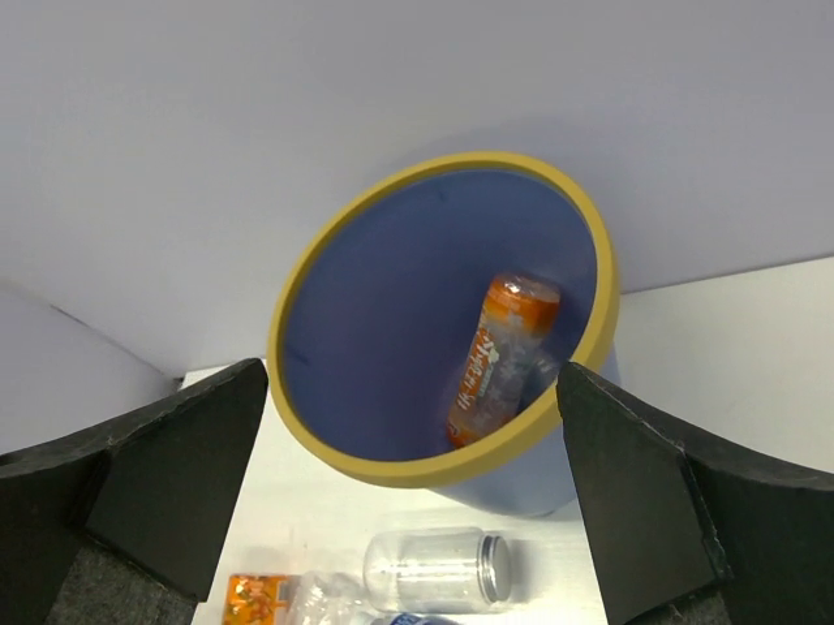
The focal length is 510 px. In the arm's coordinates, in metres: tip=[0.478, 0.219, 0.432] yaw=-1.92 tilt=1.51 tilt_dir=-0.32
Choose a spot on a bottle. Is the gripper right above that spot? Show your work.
Bottle: at (519, 309)
Spot straight below the gripper: (628, 578)
Gap right in the image ≈ -0.024 m
Gap up in the image ≈ 0.182 m
Image right, in the arm's axes = (cos(yaw), sin(yaw)) = (cos(-1.92), sin(-1.92)) = (-0.342, -0.940)
Image up, in the arm's axes = (-sin(yaw), cos(yaw)) = (0.940, -0.342)
Move = gap right * image right + gap up * image up = -0.024 * (-0.342, -0.940) + 0.182 * (0.940, -0.342) = (0.179, -0.040) m
Target = tip + move = (0.478, 0.219) + (0.179, -0.040) = (0.657, 0.179) m
Length of the move = sqrt(0.179^2 + (-0.040)^2) = 0.183 m
Lined up (within 0.02 m)? 0.183 >= 0.02, so no
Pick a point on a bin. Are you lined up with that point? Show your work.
Bin: at (378, 309)
Spot straight below the gripper: (628, 578)
Gap right in the image ≈ -0.143 m
Gap up in the image ≈ 0.201 m
Image right, in the arm's axes = (cos(yaw), sin(yaw)) = (cos(-1.92), sin(-1.92)) = (-0.342, -0.940)
Image up, in the arm's axes = (-sin(yaw), cos(yaw)) = (0.940, -0.342)
Move = gap right * image right + gap up * image up = -0.143 * (-0.342, -0.940) + 0.201 * (0.940, -0.342) = (0.238, 0.066) m
Target = tip + move = (0.478, 0.219) + (0.238, 0.066) = (0.716, 0.285) m
Length of the move = sqrt(0.238^2 + 0.066^2) = 0.247 m
Lined up (within 0.02 m)? 0.247 >= 0.02, so no
